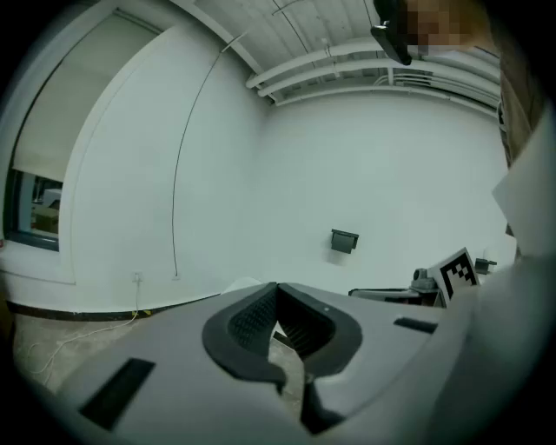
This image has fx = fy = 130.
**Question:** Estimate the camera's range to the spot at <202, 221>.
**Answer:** Around 114.1 cm.

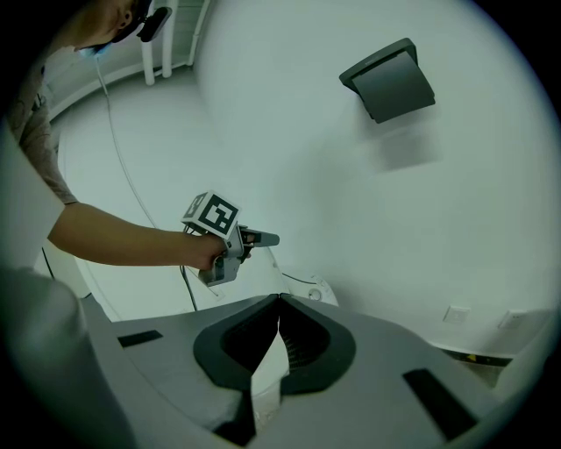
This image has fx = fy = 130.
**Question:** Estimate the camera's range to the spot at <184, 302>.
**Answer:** Around 82.5 cm.

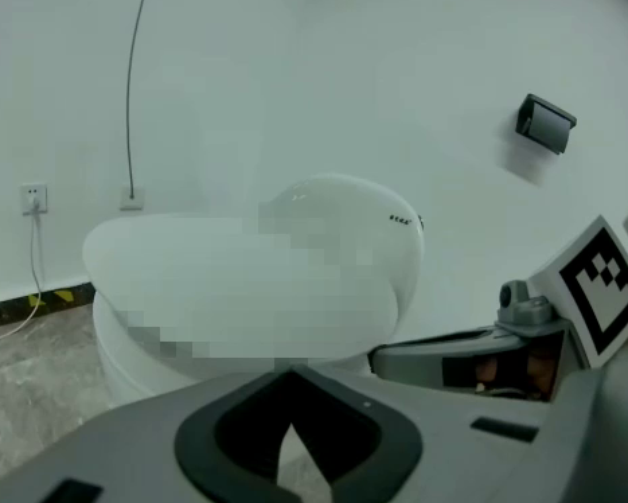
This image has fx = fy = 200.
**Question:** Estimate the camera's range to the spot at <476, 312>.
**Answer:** Around 60.8 cm.

